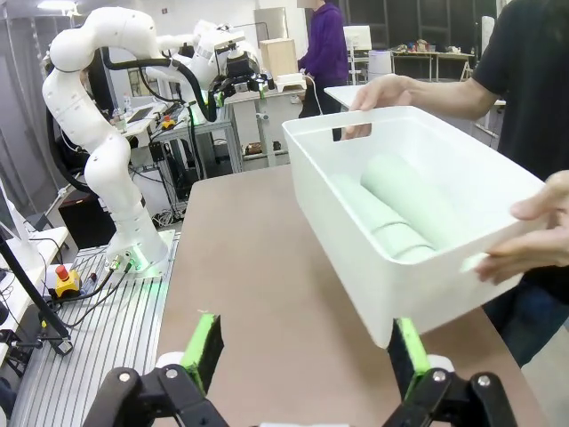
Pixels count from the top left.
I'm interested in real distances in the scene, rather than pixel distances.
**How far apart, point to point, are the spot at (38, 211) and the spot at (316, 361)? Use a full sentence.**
Between the spot at (38, 211) and the spot at (316, 361), the distance is 416.8 centimeters.

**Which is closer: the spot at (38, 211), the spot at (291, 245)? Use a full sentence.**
Comparing how far the spot at (38, 211) and the spot at (291, 245) are from the camera, the nearer is the spot at (291, 245).

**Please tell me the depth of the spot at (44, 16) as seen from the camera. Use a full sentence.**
The distance from the camera to the spot at (44, 16) is 283.2 centimeters.

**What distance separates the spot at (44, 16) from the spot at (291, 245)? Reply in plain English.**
Straight-line distance, the spot at (44, 16) to the spot at (291, 245): 496.9 centimeters.

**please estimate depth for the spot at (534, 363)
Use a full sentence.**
The spot at (534, 363) is at a depth of 113.8 centimeters.

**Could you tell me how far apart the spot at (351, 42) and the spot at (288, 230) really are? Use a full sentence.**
The spot at (351, 42) and the spot at (288, 230) sit about 467.8 centimeters from each other.

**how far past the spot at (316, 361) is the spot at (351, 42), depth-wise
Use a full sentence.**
The depth gap between the spot at (316, 361) and the farther spot at (351, 42) is 384.8 centimeters.

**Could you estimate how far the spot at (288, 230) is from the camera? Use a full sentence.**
The spot at (288, 230) is at a depth of 78.2 centimeters.

